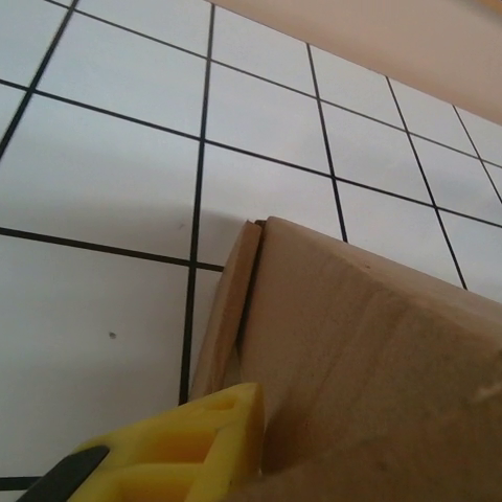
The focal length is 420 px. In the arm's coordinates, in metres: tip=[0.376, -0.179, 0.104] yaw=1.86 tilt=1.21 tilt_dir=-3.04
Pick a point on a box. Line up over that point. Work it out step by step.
Box: at (413, 389)
Going straight down, the gripper lands at: (305, 403)
Offset right in the picture ≈ -0.002 m
Offset up in the picture ≈ -0.011 m (as if seen from straight overhead; perspective puts the point's pixel above the landing spot)
Picture right, in the arm's axes = (cos(yaw), sin(yaw)) = (cos(1.86), sin(1.86)) = (-0.285, 0.958)
Picture up, in the arm's axes = (-sin(yaw), cos(yaw)) = (-0.958, -0.285)
Move = offset right * picture right + offset up * picture up = -0.002 * (-0.285, 0.958) + (-0.011) * (-0.958, -0.285) = (0.011, 0.001) m
Target = tip + move = (0.376, -0.179) + (0.011, 0.001) = (0.387, -0.178) m
Length of the move = sqrt(0.011^2 + 0.001^2) = 0.011 m
Lined up already (within 0.02 m)? 0.011 < 0.02, so yes
